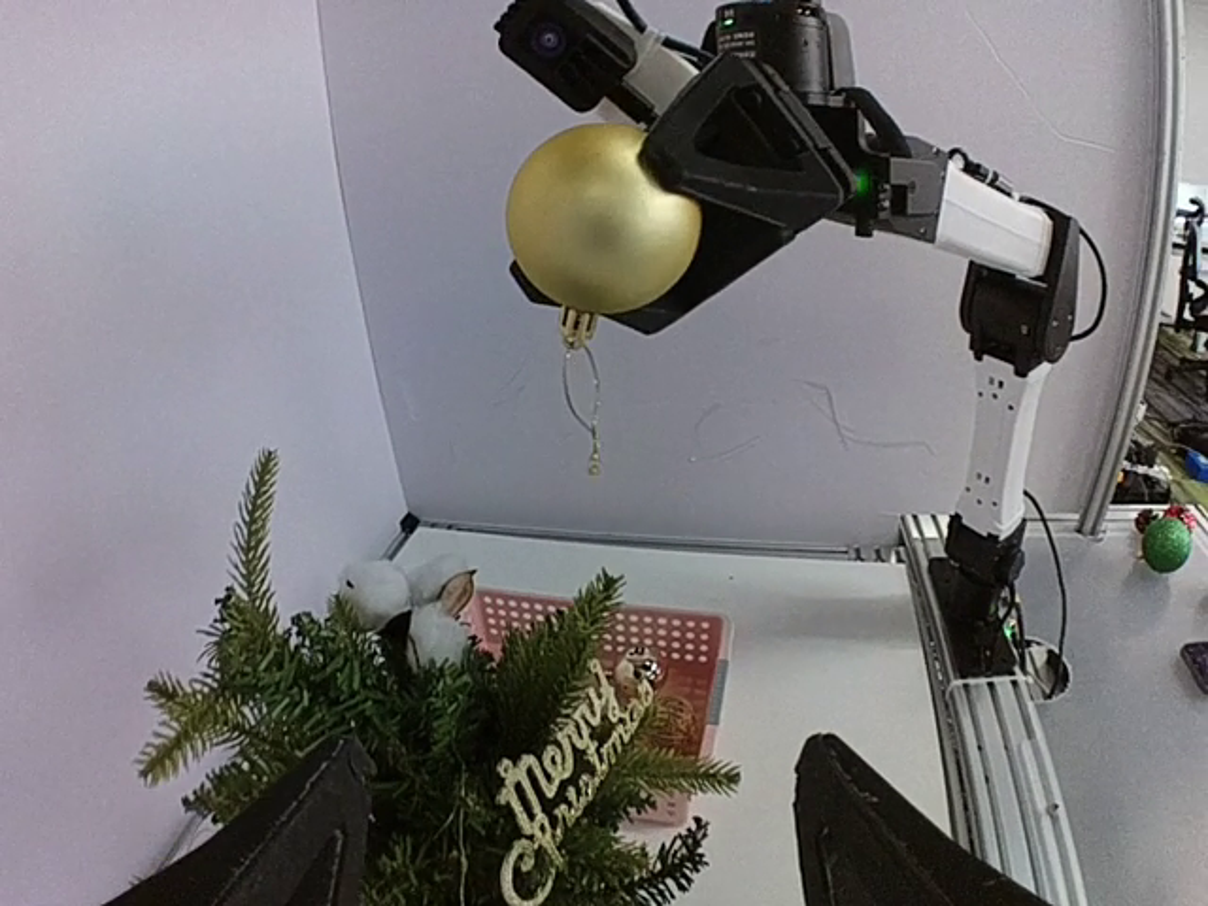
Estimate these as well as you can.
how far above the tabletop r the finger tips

The tips are 17.3in up.

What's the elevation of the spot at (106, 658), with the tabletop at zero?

Its height is 8.0in.

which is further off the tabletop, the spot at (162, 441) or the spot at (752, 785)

The spot at (162, 441) is higher.

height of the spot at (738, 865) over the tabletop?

Its height is 0.0in.

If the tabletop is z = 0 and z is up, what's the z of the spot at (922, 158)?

It's 20.3in up.

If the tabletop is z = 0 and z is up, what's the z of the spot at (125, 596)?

Its height is 9.2in.

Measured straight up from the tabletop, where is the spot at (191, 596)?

It's 7.2in up.

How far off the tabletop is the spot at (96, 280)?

It's 19.6in up.

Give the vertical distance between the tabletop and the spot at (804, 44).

Its height is 22.4in.

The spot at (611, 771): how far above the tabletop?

It's 11.4in up.

